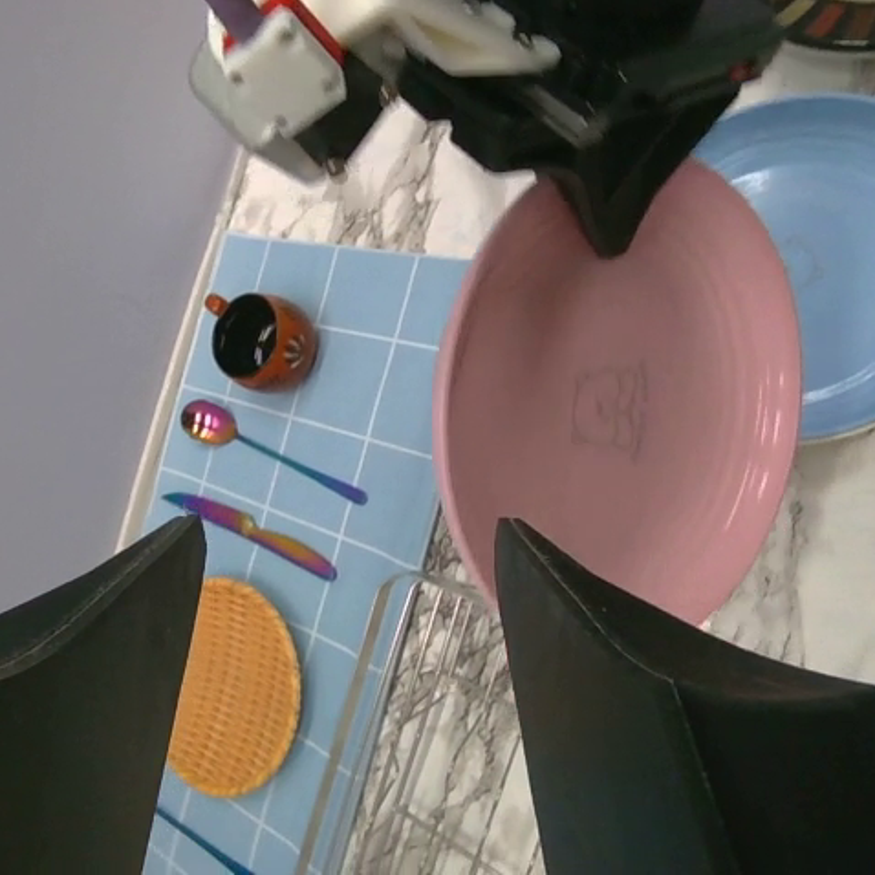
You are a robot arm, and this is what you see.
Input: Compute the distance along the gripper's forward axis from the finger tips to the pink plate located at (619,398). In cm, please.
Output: 13 cm
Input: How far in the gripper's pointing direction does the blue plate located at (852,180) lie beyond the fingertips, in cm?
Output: 29 cm
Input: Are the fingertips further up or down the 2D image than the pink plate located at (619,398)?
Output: down
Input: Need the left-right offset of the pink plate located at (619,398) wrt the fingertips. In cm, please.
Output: 11 cm right
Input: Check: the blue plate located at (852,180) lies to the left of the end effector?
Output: no
